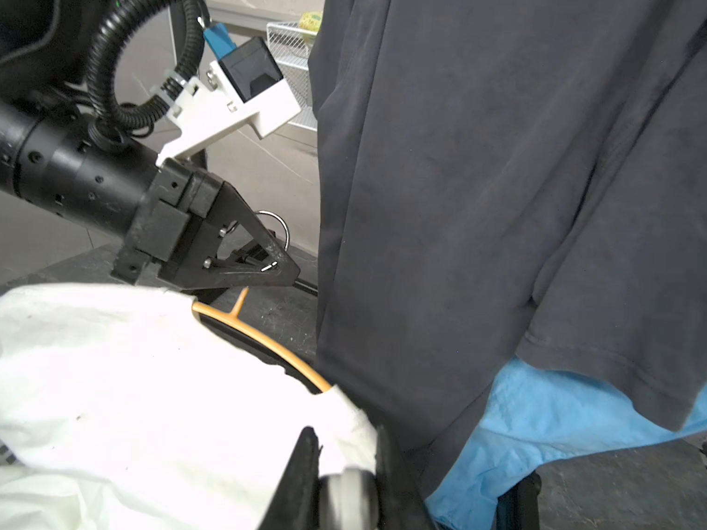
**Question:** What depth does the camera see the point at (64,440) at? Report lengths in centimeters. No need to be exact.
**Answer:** About 24 cm.

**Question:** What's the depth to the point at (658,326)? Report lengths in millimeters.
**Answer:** About 179 mm.

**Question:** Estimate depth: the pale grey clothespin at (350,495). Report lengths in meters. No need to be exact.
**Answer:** About 0.07 m.

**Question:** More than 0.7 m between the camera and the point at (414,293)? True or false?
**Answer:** False.

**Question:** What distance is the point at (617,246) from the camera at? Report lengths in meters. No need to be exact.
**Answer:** About 0.19 m.

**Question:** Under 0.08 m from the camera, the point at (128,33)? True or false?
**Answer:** False.

